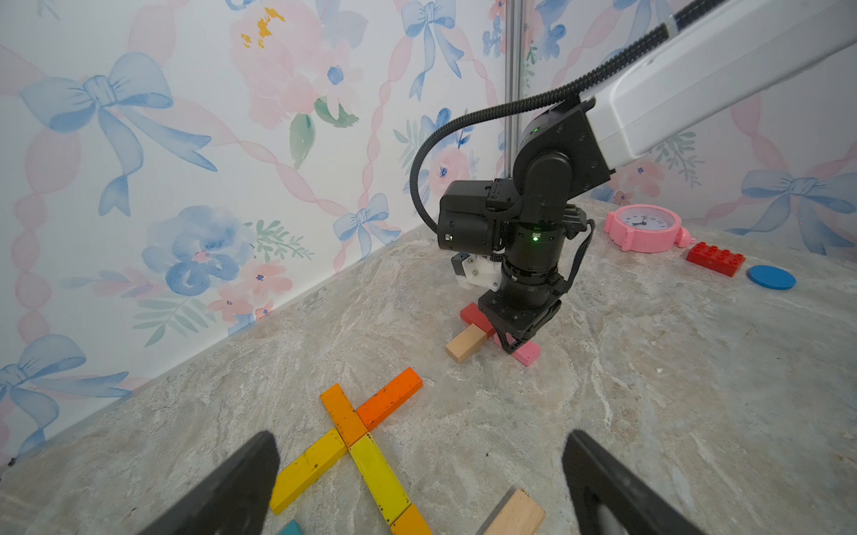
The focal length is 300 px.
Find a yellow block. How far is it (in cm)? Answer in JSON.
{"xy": [326, 452], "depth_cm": 34.9}
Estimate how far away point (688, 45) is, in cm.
18.8
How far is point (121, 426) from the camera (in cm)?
43.9
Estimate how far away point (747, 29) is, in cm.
17.5
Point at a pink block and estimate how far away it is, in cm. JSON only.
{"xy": [534, 350], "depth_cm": 41.8}
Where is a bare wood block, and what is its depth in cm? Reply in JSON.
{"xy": [471, 339], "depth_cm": 44.4}
